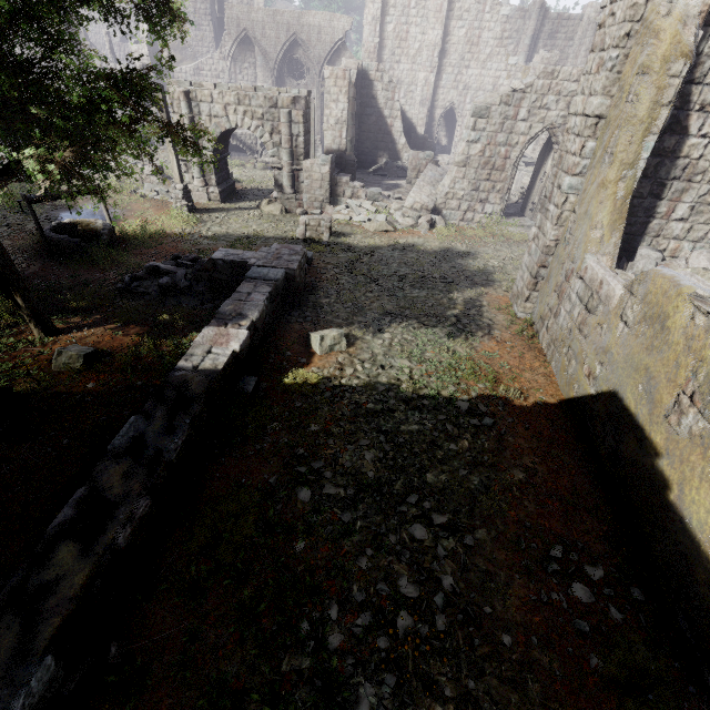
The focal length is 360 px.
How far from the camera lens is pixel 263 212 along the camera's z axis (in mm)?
17922

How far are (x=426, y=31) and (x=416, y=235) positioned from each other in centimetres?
2381

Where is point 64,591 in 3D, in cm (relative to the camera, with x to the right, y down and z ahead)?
(-271, 221, 331)

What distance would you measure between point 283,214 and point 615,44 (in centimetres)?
1407

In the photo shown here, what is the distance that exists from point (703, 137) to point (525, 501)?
850 cm

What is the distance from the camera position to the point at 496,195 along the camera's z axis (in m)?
16.8

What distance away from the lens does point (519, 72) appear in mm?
29109

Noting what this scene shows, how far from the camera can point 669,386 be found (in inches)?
179

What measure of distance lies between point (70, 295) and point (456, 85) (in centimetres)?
3379

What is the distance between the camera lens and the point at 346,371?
25.0ft

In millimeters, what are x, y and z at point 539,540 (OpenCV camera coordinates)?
(2492, 2507, 4789)

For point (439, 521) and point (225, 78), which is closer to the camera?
point (439, 521)

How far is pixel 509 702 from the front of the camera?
3453 mm

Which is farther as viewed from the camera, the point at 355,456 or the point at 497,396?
the point at 497,396

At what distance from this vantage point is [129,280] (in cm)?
1018

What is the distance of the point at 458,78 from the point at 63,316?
114 feet

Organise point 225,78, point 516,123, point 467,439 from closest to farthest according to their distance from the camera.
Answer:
point 467,439 < point 516,123 < point 225,78

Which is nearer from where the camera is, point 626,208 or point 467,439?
point 467,439

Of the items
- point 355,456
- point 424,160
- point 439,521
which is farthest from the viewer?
point 424,160

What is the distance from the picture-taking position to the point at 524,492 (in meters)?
5.34

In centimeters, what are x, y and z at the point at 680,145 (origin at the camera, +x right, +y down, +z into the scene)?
(690, -443, 753)

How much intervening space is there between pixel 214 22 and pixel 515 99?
39274 mm

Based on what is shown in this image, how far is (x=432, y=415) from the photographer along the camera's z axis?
6.65 metres
